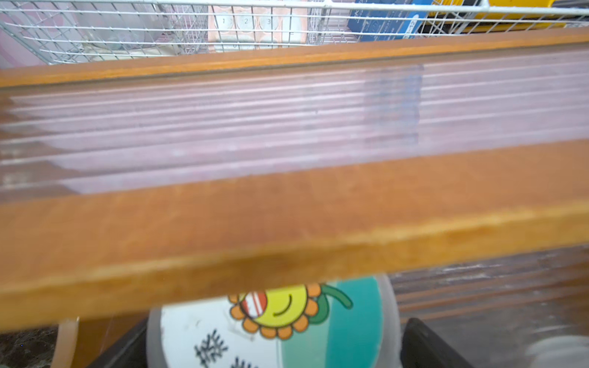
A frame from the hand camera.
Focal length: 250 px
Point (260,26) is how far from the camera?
21.1 centimeters.
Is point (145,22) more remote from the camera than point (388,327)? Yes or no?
Yes.
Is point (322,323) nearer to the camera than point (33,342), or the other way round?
Point (322,323).
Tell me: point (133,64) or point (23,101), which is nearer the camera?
Point (23,101).
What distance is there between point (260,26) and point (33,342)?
42.1 centimeters.
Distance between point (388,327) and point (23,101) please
14.2 centimeters.
